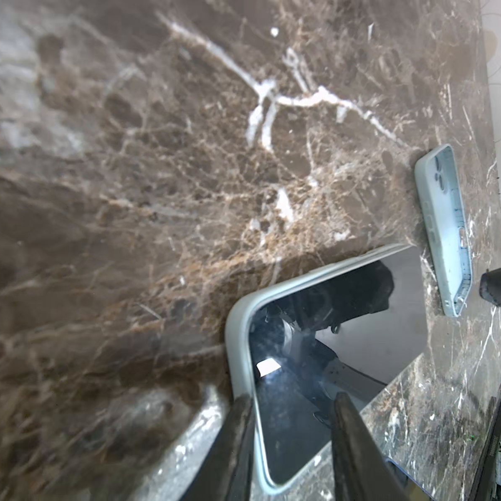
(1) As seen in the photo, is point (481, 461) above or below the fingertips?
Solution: below
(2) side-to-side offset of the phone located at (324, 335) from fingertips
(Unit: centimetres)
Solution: right: 1.7
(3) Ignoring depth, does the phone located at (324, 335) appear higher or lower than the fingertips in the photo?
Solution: higher
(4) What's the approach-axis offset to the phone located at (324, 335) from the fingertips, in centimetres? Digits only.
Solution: 4.2
